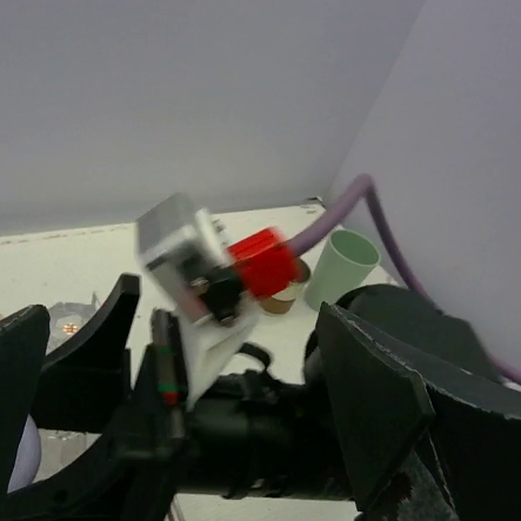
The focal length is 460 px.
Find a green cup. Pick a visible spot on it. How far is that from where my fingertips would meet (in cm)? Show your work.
Where the fingertips would meet: at (178, 337), depth ≈ 14.8 cm
Green cup: at (349, 256), depth ≈ 75.9 cm
Forward = object depth − fingertip depth = 75.9 − 14.8 = 61.1 cm
Right of the fingertips ≈ 25.0 cm
Down from the fingertips ≈ -3.1 cm
Distance = √(forward² + right² + down²) = √(61.1² + 25.0² + (-3.1)²) = 66.1 cm
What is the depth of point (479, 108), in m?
0.781
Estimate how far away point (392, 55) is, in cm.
88.6
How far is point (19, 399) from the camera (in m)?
0.128
